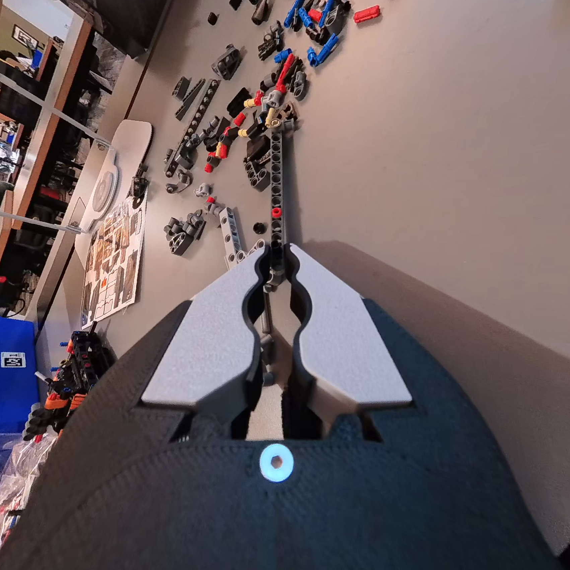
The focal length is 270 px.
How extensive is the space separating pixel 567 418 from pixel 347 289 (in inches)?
2.85

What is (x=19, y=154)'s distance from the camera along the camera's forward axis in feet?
9.327

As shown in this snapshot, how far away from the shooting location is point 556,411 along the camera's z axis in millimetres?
84

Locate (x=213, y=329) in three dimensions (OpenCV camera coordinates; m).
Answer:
(-0.022, 0.014, 0.083)

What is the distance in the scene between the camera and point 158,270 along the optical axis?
255mm

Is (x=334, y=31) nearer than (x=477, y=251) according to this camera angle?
No

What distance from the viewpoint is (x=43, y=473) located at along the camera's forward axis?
2.02 inches

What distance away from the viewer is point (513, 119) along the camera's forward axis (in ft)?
0.336

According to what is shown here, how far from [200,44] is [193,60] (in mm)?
18

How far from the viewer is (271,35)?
0.672ft

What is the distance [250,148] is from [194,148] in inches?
4.03

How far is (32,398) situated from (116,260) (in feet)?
0.914

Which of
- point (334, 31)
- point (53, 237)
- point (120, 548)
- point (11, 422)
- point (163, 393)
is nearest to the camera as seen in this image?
point (120, 548)

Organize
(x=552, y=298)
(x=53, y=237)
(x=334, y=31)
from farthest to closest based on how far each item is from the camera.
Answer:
1. (x=53, y=237)
2. (x=334, y=31)
3. (x=552, y=298)

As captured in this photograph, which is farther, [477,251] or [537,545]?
[477,251]

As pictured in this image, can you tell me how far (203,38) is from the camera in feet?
0.965

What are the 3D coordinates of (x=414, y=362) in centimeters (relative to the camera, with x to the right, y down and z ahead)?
(3.5, 2.1, 7.4)

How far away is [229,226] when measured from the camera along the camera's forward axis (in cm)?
18.6

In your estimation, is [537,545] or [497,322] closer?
[537,545]

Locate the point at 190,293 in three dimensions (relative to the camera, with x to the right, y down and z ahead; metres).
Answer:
(-0.076, 0.006, 0.214)

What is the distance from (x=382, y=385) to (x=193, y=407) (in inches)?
1.80

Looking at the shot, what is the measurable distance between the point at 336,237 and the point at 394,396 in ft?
0.299

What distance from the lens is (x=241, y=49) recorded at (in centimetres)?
23.8
